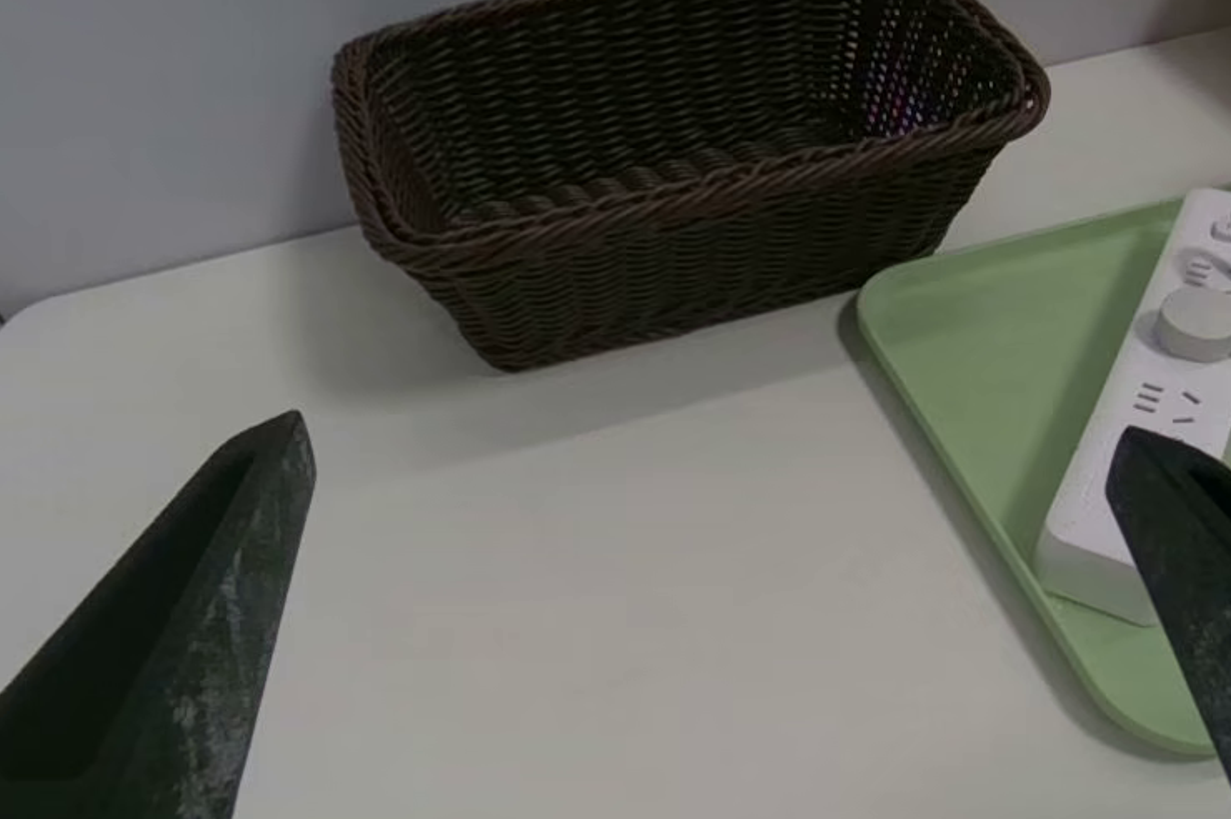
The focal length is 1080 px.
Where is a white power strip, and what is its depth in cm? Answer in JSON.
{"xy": [1170, 395], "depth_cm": 41.0}
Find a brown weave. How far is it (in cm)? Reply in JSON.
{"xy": [660, 145], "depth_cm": 59.5}
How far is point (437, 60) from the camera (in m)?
0.542
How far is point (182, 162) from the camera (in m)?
0.566
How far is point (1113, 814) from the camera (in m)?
0.338
